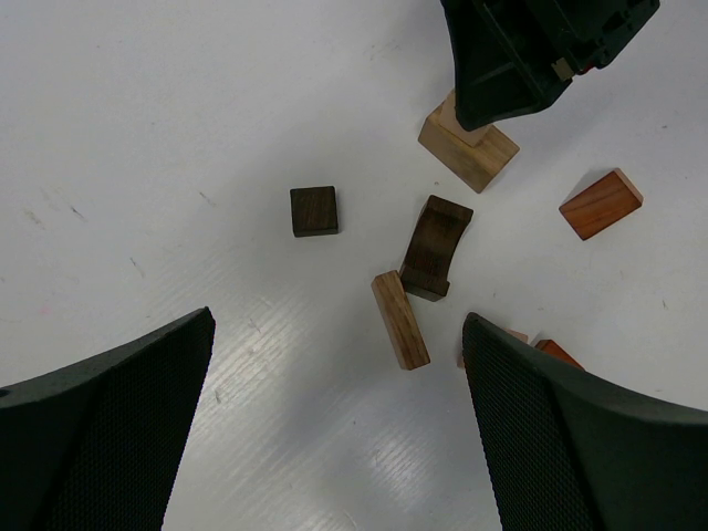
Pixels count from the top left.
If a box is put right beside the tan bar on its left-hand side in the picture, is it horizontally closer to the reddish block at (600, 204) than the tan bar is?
no
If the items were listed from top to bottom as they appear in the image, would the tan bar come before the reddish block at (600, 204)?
no
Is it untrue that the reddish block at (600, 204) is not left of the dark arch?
no
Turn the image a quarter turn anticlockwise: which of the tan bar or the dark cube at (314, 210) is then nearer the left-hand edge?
the dark cube
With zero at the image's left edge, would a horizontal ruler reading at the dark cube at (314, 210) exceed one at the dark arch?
no
